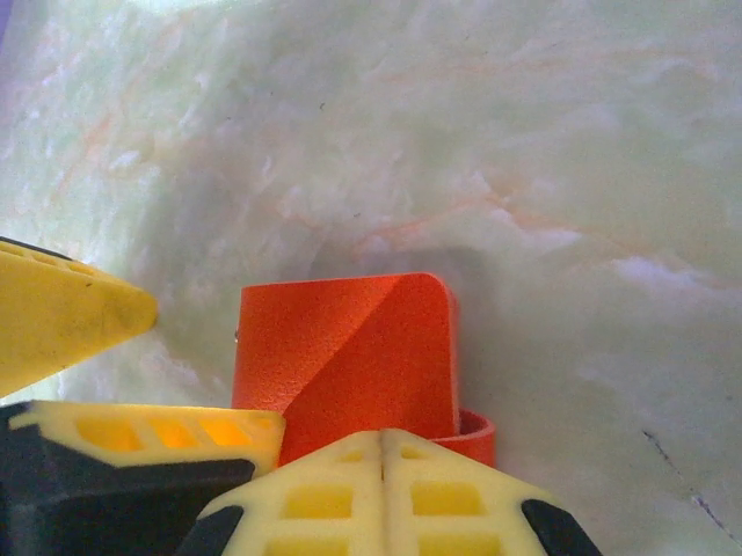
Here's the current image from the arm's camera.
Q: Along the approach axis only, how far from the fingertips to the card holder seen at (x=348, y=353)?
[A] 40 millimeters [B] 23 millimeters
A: B
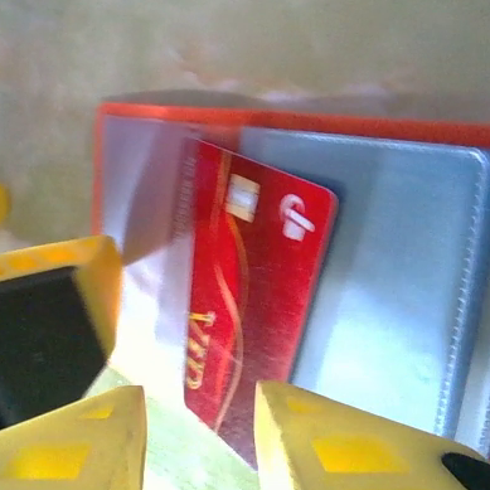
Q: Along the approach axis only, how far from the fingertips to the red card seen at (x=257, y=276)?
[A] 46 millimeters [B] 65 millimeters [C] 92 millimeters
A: A
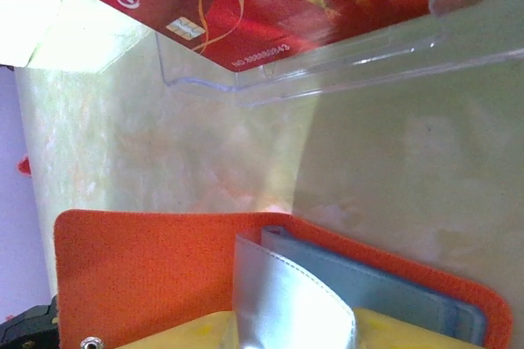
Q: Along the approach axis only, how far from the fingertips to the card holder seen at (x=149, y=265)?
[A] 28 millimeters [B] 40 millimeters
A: A
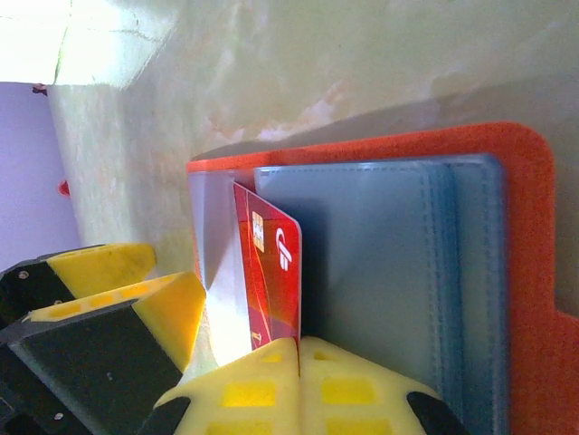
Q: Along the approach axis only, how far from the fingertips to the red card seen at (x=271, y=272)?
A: 24 millimeters
